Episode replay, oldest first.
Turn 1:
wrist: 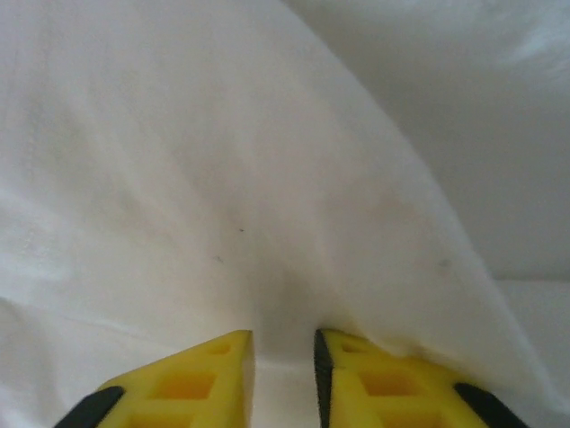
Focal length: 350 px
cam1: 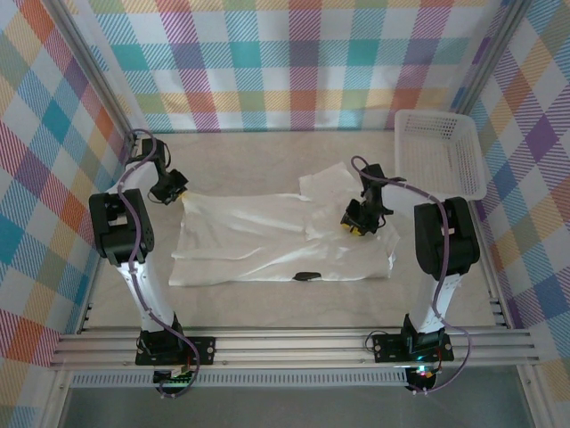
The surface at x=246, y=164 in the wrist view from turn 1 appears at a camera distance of 3.0 inches.
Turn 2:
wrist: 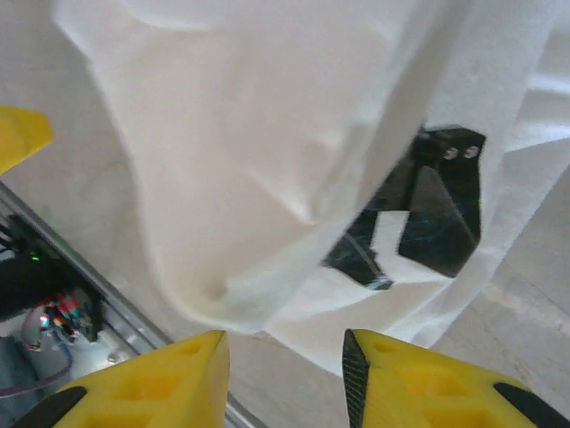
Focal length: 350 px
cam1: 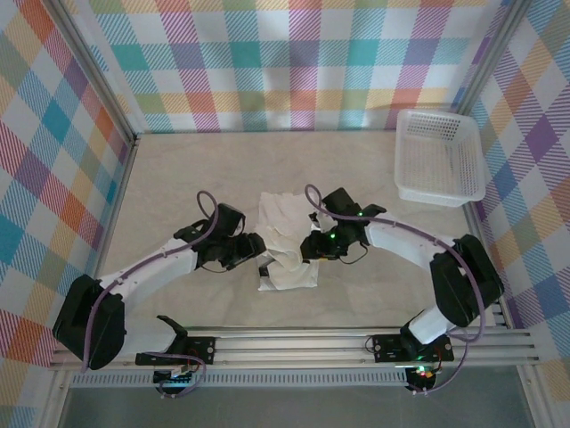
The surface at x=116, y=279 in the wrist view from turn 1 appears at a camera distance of 4.4 inches.
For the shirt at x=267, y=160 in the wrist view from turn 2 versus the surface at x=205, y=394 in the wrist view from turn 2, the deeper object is the shirt at x=267, y=160 in the wrist view from turn 2.
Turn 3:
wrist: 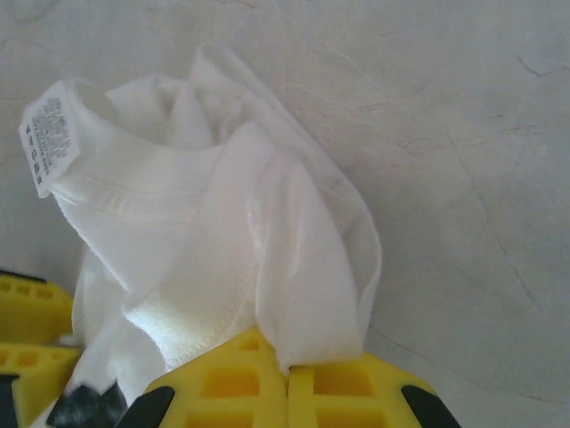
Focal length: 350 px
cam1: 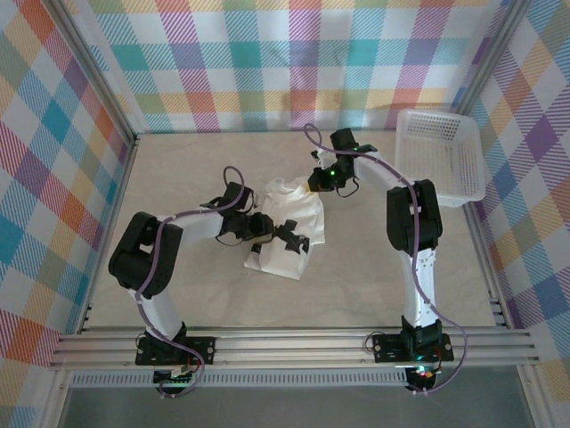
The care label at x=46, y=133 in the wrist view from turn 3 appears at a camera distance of 4.2 inches.
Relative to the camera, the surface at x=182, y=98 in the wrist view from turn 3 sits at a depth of 5.6 inches.
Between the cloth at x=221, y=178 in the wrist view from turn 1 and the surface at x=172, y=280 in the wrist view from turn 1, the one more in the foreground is the cloth at x=221, y=178 in the wrist view from turn 1.
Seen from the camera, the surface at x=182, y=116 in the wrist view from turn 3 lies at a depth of 5.4 inches.
